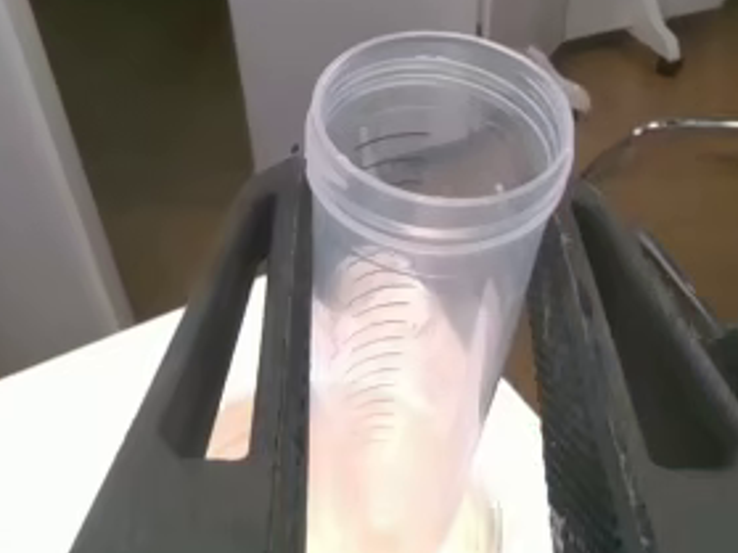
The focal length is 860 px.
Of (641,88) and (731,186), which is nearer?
(731,186)

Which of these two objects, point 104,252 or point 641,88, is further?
point 641,88

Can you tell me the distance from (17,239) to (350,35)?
1.998ft

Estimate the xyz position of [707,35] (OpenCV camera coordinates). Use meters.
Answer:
(0.722, -0.514, 1.821)

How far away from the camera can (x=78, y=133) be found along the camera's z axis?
5.562 feet

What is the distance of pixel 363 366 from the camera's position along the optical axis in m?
0.131

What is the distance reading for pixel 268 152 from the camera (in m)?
1.424

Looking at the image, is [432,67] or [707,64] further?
[707,64]

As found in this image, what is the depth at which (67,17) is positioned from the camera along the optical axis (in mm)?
2032

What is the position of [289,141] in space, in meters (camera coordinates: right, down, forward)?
(-0.132, -0.225, 1.420)

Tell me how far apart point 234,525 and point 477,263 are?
0.052 metres

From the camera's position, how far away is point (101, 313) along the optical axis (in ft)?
3.428

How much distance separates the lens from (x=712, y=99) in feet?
5.423

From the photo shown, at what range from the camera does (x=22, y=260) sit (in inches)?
39.35

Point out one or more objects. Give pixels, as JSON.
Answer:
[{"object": "emptied clear tube", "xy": [416, 318]}]

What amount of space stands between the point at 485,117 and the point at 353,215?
32mm

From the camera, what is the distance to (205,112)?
68.30 inches

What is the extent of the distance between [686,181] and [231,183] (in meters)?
0.802
